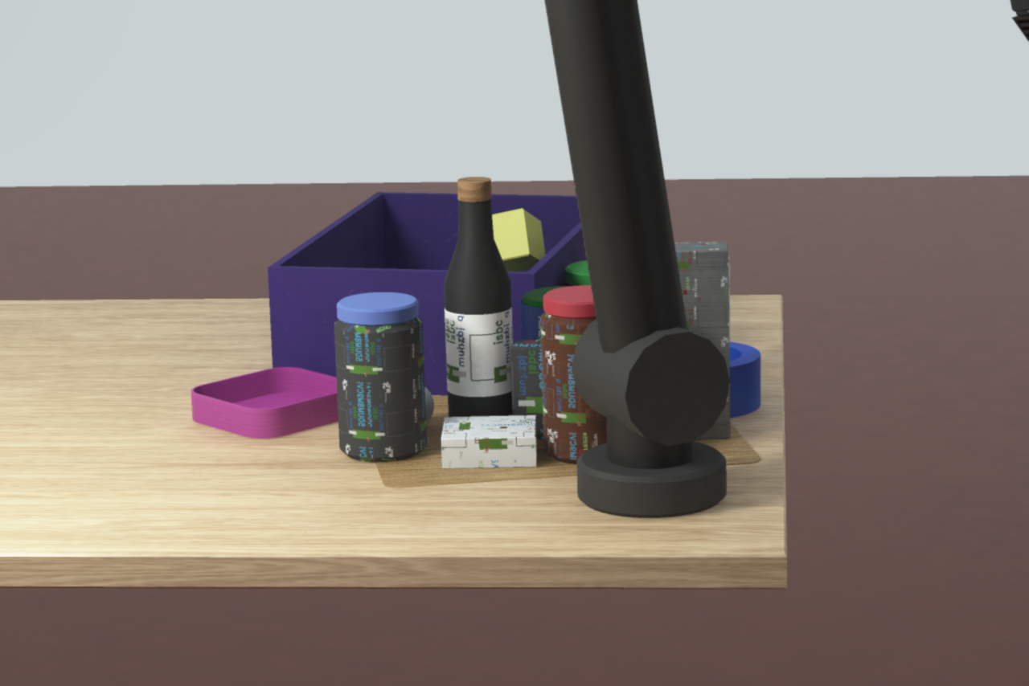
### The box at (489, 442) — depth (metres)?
Somewhere near 2.51 m.

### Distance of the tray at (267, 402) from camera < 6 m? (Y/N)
Y

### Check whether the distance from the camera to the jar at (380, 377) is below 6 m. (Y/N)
Y

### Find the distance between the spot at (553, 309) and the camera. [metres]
Its depth is about 2.49 m.

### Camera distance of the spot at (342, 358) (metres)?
Maybe 2.53 m.

